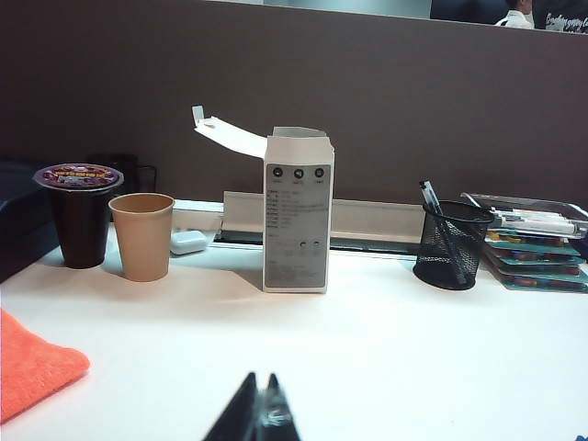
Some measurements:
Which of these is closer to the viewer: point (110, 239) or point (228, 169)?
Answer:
point (110, 239)
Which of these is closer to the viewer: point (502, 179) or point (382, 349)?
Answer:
point (382, 349)
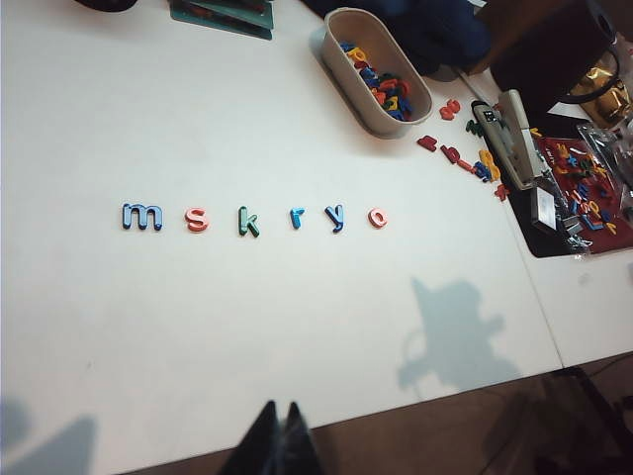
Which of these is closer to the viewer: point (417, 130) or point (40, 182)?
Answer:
point (40, 182)
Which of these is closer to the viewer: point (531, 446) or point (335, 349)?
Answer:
point (335, 349)
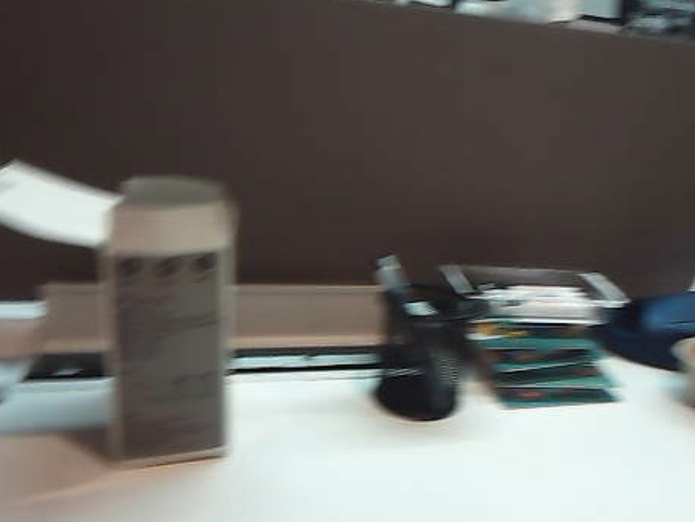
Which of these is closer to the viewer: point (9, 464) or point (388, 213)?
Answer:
point (9, 464)
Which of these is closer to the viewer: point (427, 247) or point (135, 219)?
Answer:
point (135, 219)
